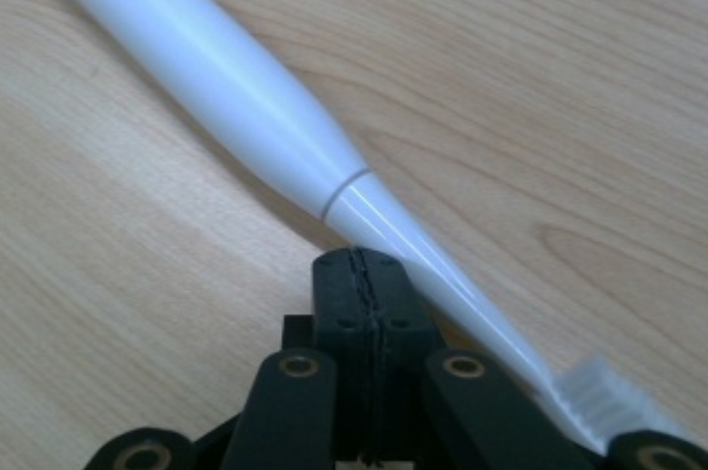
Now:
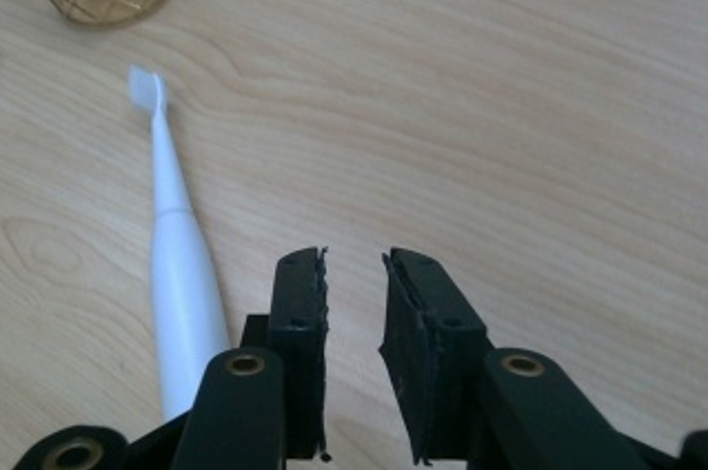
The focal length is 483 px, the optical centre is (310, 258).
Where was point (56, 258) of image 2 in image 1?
out of view
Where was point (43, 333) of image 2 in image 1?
out of view
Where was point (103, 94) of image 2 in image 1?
out of view
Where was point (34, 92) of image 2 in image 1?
out of view
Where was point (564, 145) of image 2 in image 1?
out of view
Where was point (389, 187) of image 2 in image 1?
out of view
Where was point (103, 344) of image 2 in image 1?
[73, 45]
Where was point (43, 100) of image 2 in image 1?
out of view
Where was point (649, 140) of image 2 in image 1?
out of view
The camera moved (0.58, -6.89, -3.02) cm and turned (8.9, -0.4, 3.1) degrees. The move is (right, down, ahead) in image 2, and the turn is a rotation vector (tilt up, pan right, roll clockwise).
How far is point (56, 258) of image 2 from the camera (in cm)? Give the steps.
Match in image 1: out of view, so can't triangulate
Depth ≈ 19.8 cm
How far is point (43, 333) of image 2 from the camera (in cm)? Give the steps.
Match in image 1: out of view, so can't triangulate
Depth ≈ 18.4 cm
